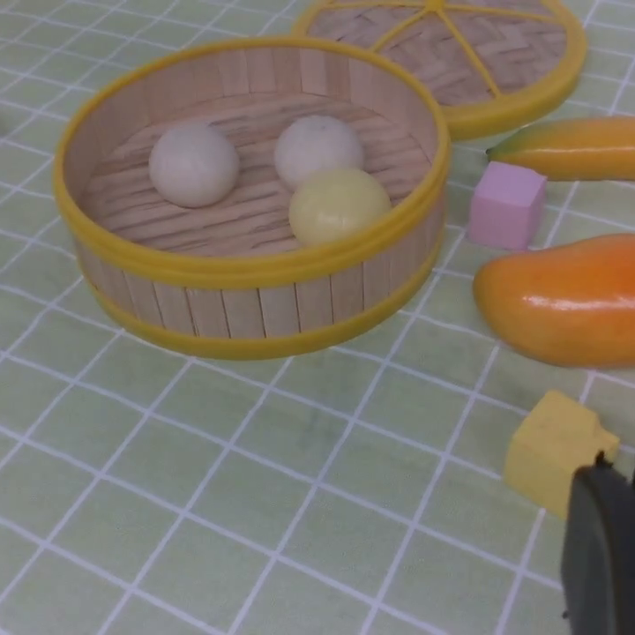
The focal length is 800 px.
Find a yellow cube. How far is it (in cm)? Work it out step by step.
Pixel: (552, 450)
Edges: (522, 495), (593, 411)
Size in pixels = √((593 - 522)² + (495 - 411)²) = 110 px
Physical size ≈ 4.8 cm
Distance from the camera = focal length · physical size / size in pixels = 800 · 4.8 / 110 = 34.9 cm
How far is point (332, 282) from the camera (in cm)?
39.9
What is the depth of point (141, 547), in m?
0.357
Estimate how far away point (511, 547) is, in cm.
34.5
